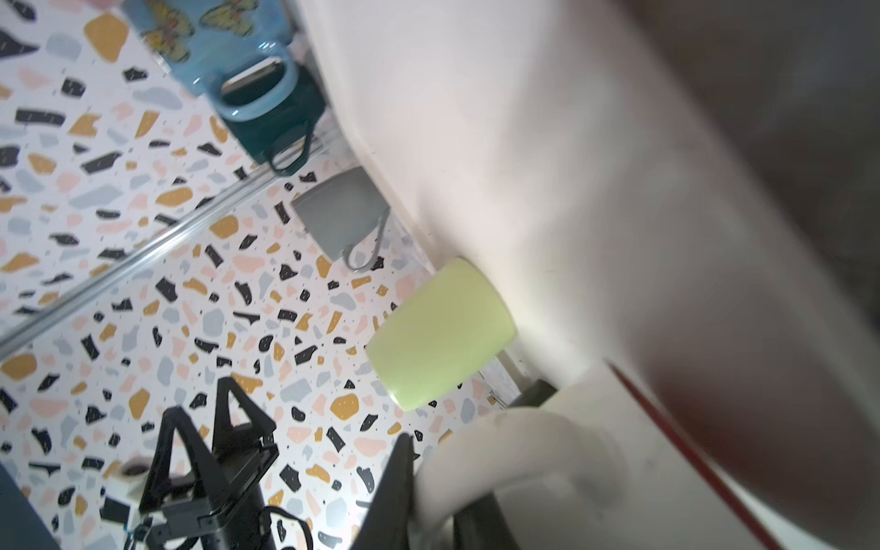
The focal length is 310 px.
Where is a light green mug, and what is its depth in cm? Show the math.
Pixel: (444, 333)
Edge pixels: (406, 302), (471, 375)
Size in the image = √((471 - 406)² + (375 - 302)²) = 98 px
Physical size ≈ 7.2 cm
Distance from the camera = focal length × physical size / size in the image = 310 × 7.2 / 98 = 22.8 cm
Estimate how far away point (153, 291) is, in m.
0.73
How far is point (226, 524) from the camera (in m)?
0.27
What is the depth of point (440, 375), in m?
0.22
